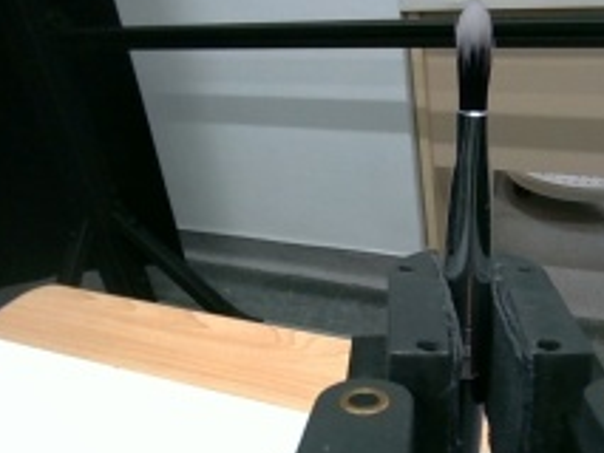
whats closer to the camera the slim makeup brush near 466,168 or the point at 168,171 Answer: the slim makeup brush near 466,168
Work out how far the point at 262,304 is from the camera's viewpoint. Answer: 1.62 metres
Where along the depth axis is the point at 92,208, counting from the camera? Answer: 1.56 metres
What is the depth value of the point at 319,148? Answer: 1.54 metres
does the point at 222,72 sit further than 0.67 metres away from the lens
Reply YES or NO. Answer: YES
What is the distance between the slim makeup brush near 466,168 and the point at 222,72, measured point to point? Answer: 1.55 metres
Work out whether the point at 585,318 or the point at 60,165 is the more distant one. Answer: the point at 60,165
